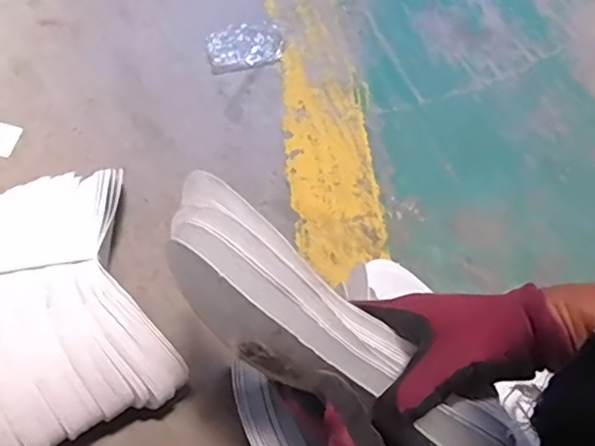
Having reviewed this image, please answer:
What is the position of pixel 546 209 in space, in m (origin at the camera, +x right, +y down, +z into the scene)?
(0.280, -0.014, 0.644)

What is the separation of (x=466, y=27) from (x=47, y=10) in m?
0.533

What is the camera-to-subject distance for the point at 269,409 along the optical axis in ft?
1.586

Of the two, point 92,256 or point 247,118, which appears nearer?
point 92,256

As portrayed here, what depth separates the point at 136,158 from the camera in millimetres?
663

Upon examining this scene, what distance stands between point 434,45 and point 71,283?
20.13 inches

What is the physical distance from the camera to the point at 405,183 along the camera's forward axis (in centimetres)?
66.0

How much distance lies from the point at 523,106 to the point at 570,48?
0.374 feet

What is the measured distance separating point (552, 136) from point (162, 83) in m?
0.466

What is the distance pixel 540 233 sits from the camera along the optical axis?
635 millimetres

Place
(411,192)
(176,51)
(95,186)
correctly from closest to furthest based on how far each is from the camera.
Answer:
(95,186), (411,192), (176,51)

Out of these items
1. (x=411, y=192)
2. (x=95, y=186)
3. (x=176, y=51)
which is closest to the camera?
(x=95, y=186)

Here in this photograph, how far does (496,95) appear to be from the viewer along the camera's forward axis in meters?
0.697

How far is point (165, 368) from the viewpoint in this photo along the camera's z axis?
0.518 meters

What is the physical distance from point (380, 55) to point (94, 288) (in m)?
0.441

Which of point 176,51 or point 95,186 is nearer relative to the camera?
point 95,186

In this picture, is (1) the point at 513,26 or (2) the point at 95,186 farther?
(1) the point at 513,26

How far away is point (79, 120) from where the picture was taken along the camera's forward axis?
0.683 m

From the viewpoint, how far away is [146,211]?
64.7 centimetres

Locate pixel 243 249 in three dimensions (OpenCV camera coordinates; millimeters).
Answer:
(-34, 17, 362)

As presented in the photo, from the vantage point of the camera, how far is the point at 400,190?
65.6 centimetres

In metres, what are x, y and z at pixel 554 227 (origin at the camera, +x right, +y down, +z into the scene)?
(0.286, 0.006, 0.636)

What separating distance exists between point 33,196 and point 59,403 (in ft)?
0.696
